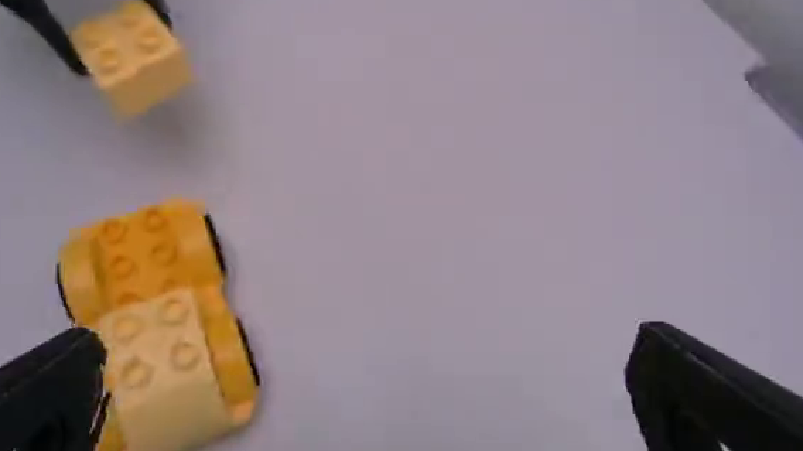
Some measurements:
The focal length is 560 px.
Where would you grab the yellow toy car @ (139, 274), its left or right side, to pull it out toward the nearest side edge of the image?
left

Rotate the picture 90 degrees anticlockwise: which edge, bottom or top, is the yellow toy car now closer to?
bottom

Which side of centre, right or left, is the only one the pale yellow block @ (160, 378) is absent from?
right

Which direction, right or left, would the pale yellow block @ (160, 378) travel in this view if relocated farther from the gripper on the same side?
left

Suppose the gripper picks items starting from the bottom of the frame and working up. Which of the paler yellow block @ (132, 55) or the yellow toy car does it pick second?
the paler yellow block

